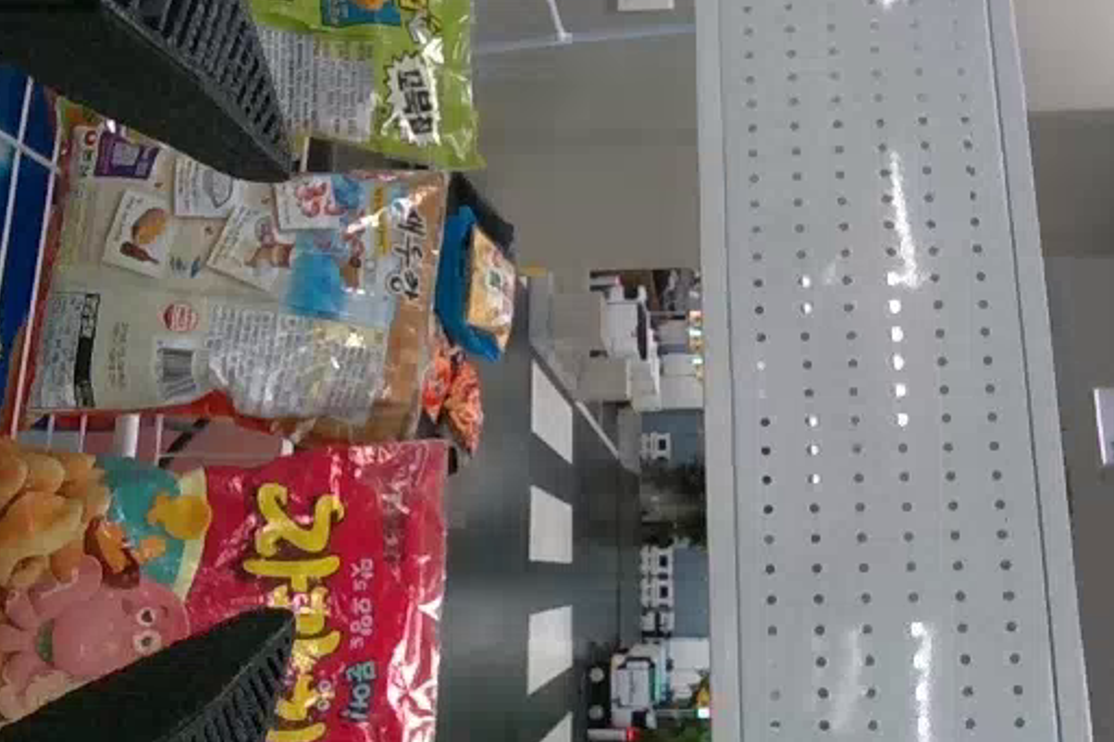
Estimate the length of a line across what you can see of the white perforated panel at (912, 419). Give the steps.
True span ≈ 18.8 cm
Edge pixels: (706, 426), (1058, 415)
Span in pixels = √((1058 - 706)² + (426 - 415)²) = 352 px
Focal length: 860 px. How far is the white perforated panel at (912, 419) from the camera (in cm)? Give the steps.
Distance = focal length × true span / span in pixels = 860 × 18.8 / 352 = 45.9 cm
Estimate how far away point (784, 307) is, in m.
0.480
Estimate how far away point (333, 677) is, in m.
0.417
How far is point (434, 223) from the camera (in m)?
0.482
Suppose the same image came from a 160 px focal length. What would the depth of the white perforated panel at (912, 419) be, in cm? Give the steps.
Distance = focal length × true span / span in pixels = 160 × 18.8 / 352 = 8.5 cm
